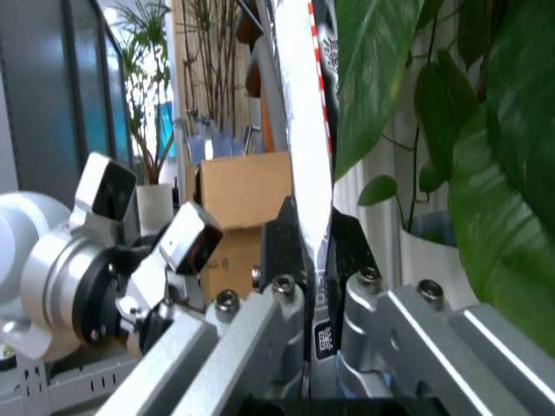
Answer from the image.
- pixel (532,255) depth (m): 0.268
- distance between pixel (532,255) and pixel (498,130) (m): 0.101
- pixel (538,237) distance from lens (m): 0.266
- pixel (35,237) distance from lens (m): 0.249
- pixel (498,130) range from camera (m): 0.294
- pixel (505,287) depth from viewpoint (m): 0.279
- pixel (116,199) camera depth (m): 0.267
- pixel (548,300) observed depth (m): 0.256
